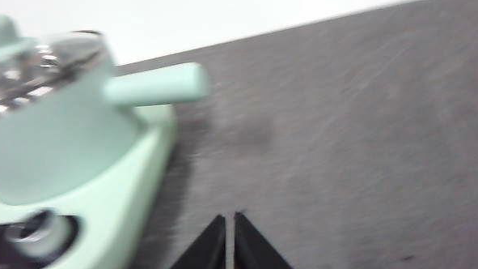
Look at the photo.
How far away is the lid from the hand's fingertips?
23 cm
